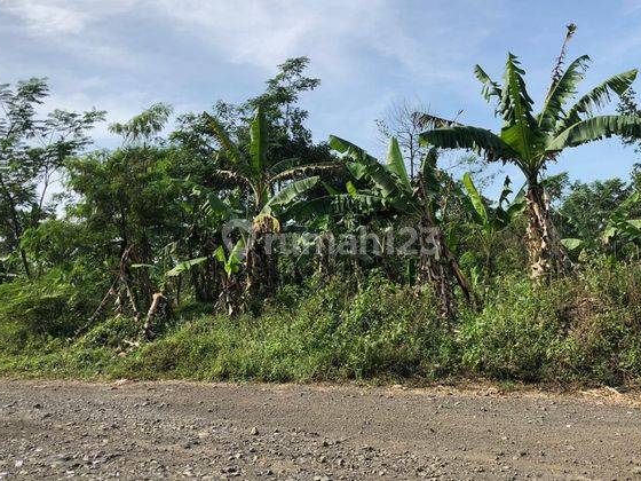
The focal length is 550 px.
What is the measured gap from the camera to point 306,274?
1308 cm

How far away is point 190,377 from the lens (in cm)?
879

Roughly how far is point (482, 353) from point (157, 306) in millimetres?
7033

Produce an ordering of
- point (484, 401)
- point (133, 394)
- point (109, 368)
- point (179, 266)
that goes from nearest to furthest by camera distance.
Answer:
point (484, 401), point (133, 394), point (109, 368), point (179, 266)

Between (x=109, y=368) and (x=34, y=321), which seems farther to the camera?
(x=34, y=321)

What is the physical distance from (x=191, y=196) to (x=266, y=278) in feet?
10.7

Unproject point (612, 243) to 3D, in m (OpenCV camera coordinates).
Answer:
(6.62, 0.07, 12.32)

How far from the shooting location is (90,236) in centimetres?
1232

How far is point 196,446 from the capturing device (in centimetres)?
510

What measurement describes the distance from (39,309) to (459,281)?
8.88m

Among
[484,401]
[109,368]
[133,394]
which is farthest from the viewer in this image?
[109,368]

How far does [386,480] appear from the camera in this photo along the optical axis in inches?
161

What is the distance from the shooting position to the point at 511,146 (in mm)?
8989

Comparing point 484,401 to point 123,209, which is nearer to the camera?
point 484,401

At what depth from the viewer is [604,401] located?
244 inches

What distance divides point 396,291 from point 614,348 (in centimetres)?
341

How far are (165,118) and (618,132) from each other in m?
10.4

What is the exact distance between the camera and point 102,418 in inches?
252

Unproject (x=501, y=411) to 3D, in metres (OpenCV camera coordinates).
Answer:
(1.96, 1.85, 5.90)

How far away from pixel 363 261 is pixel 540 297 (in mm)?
4770

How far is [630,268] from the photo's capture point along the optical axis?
25.1 feet

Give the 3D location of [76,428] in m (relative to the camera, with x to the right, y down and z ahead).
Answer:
(-2.61, 2.01, 5.93)

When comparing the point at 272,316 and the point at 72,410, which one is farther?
the point at 272,316
